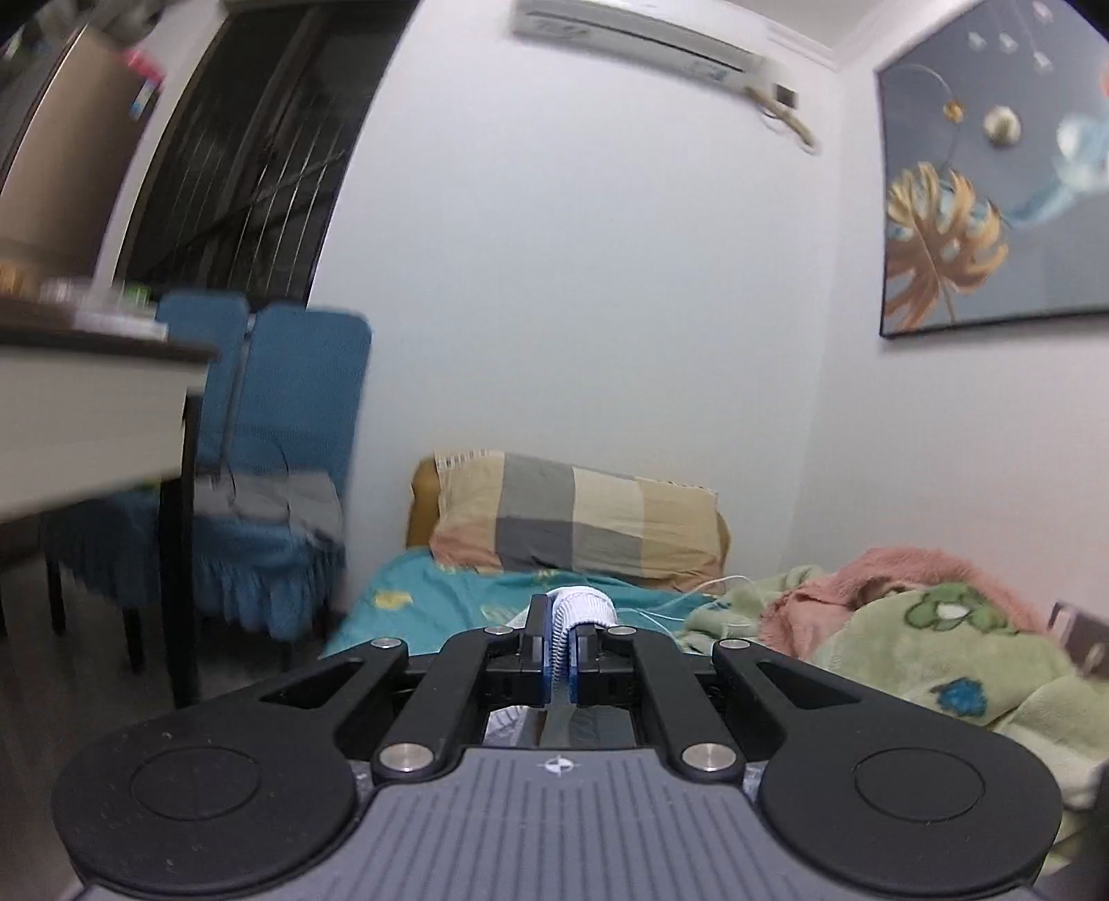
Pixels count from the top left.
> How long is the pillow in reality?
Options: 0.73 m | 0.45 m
0.73 m
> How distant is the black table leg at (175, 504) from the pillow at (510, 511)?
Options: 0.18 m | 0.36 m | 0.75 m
0.75 m
